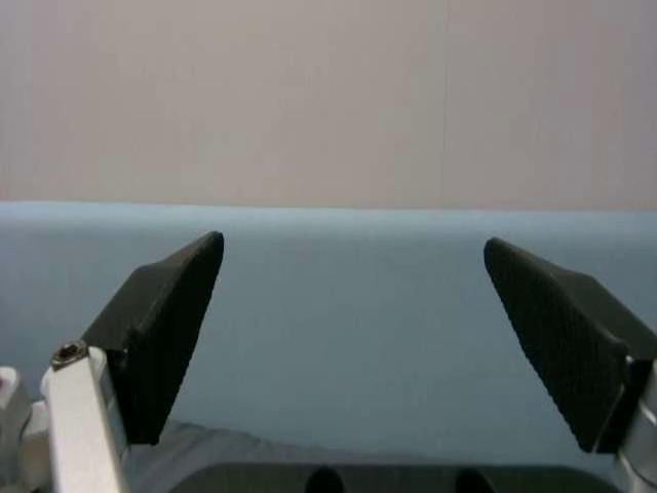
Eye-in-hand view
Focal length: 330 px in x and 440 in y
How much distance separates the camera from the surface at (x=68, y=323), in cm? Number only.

41.1

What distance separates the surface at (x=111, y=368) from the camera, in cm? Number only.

7.5

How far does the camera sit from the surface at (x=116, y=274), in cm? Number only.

39.6

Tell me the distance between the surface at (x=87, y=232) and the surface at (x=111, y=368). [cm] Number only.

40.4

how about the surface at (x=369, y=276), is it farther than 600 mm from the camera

No.

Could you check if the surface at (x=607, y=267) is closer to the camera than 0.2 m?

No.

